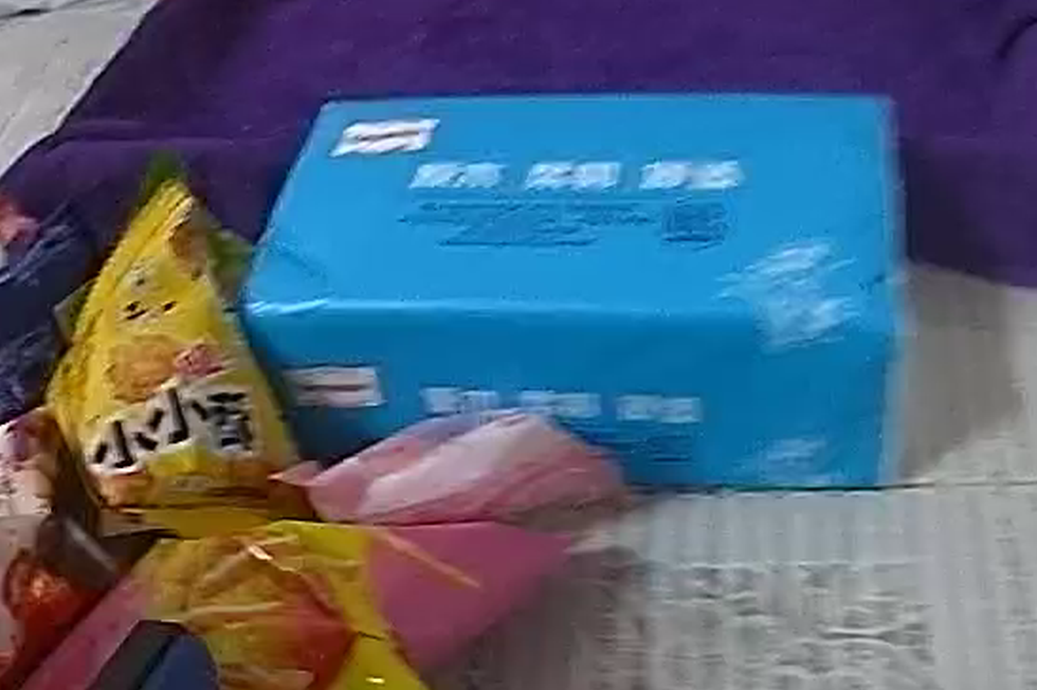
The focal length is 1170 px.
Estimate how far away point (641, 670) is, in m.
0.25
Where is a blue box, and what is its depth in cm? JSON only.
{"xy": [596, 298], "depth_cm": 25.2}
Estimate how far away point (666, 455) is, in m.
0.28
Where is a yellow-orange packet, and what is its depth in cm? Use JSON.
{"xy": [330, 658], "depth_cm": 19.1}
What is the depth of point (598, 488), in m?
0.27
